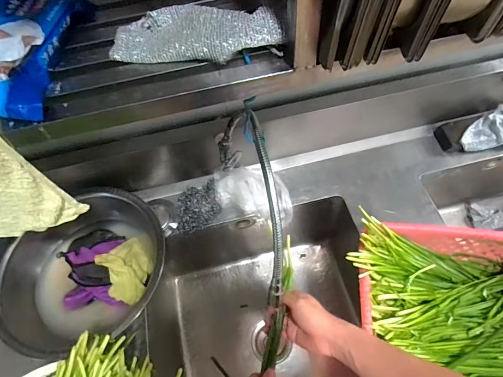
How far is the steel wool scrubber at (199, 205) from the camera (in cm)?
78.4
